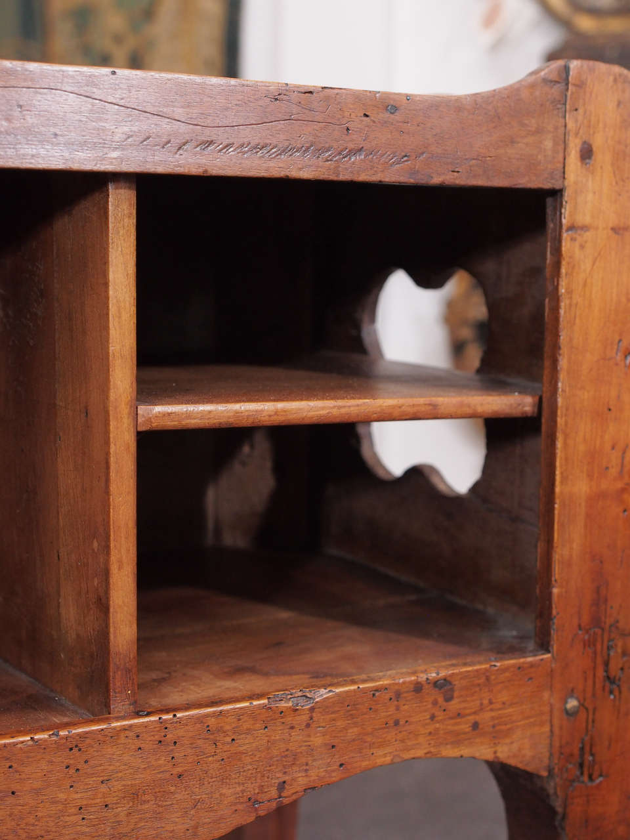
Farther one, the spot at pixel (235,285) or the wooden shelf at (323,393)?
The spot at pixel (235,285).
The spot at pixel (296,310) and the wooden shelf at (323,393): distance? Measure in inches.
9.4 inches.
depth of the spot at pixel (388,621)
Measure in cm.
99.8 centimetres.
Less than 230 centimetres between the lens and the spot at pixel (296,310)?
Yes.
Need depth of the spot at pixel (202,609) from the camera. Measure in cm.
102.2 centimetres.
